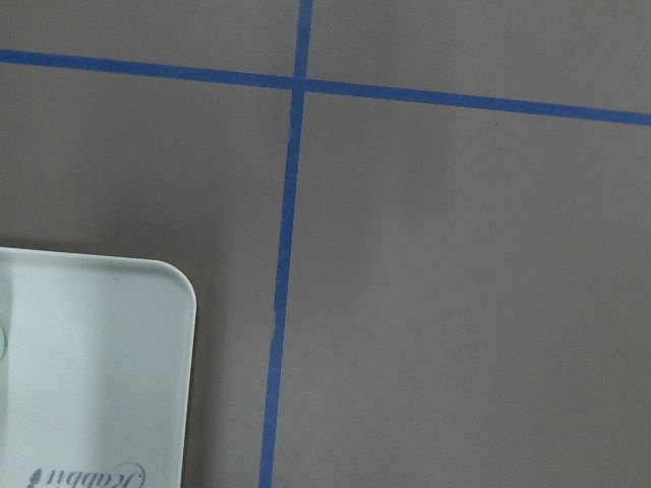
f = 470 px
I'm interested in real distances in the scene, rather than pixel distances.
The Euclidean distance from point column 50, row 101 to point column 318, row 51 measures 21.4 cm.
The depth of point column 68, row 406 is 36.3 cm.
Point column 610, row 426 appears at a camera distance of 39.4 cm.
